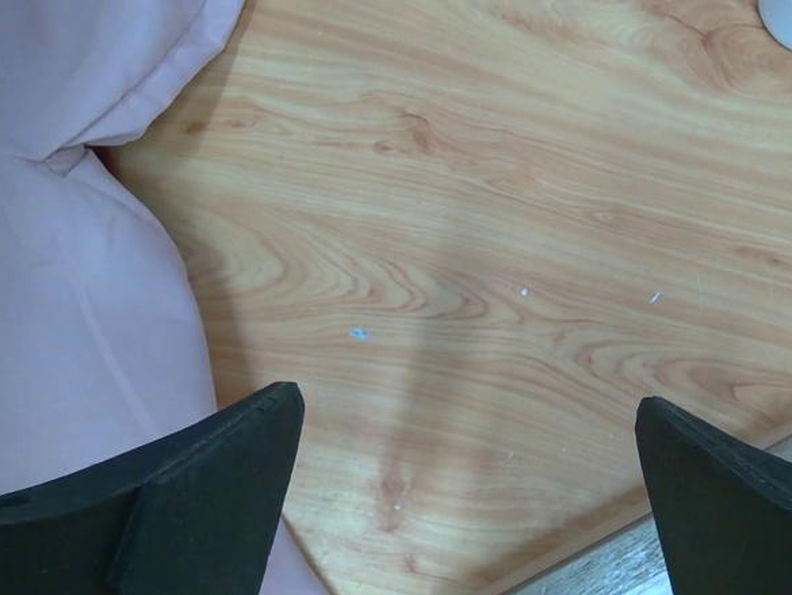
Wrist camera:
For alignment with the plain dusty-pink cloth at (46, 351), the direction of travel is left.
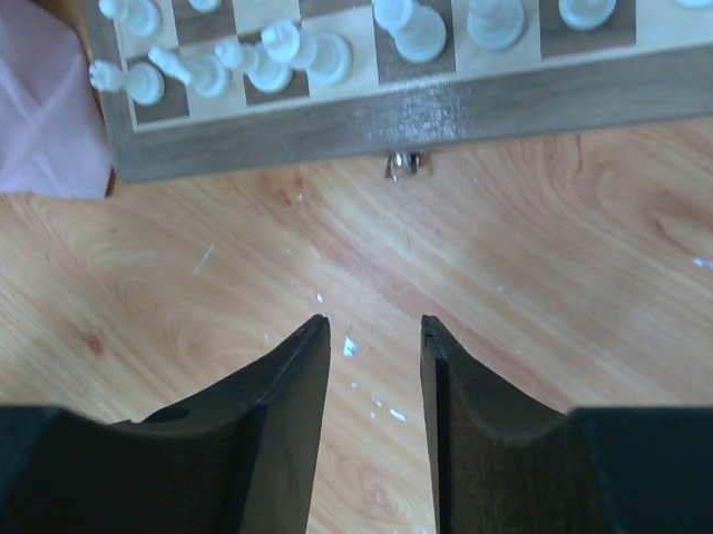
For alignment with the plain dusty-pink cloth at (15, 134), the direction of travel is left.
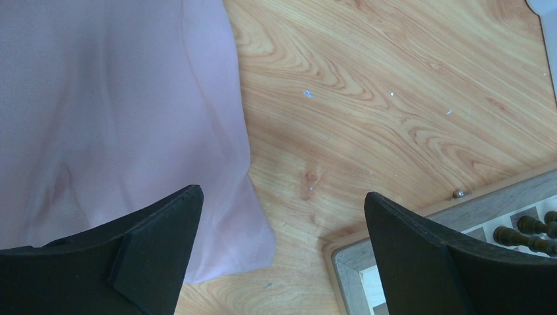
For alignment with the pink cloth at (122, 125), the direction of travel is left.
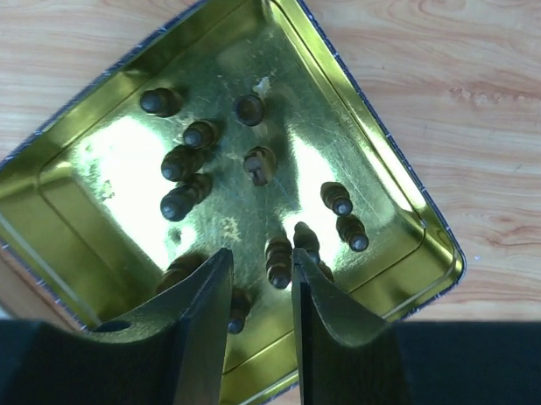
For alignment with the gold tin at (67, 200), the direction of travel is left.
